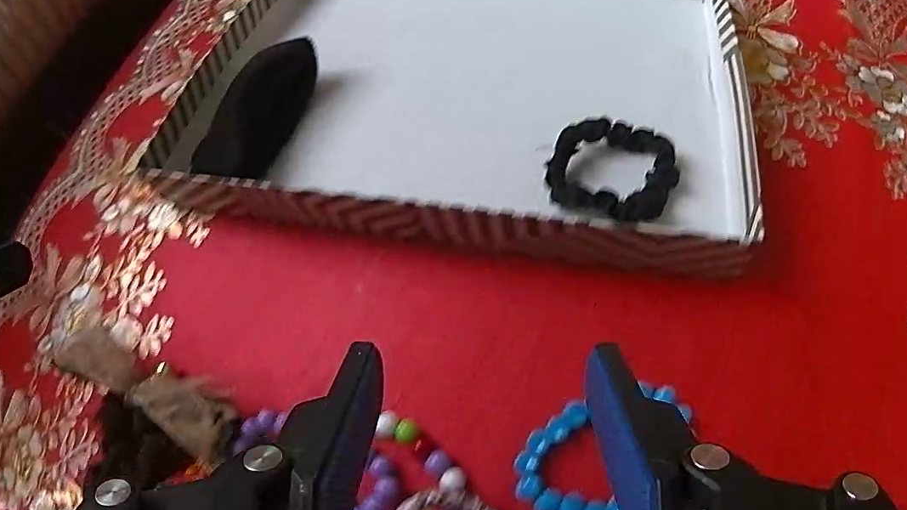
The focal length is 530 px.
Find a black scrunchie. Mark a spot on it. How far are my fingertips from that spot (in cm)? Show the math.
Where the fingertips would meet: pixel (479, 368), depth ≈ 12.9 cm
Black scrunchie: pixel (648, 201), depth ≈ 22.8 cm
Forward = object depth - fingertip depth = 22.8 - 12.9 = 9.9 cm
Right of the fingertips ≈ 7.7 cm
Down from the fingertips ≈ -4.6 cm
Straight-line distance = √(forward² + right² + down²) = √(9.9² + 7.7² + (-4.6)²) = 13.4 cm
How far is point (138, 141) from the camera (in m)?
0.335
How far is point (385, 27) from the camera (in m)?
0.349
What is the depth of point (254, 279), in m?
0.252
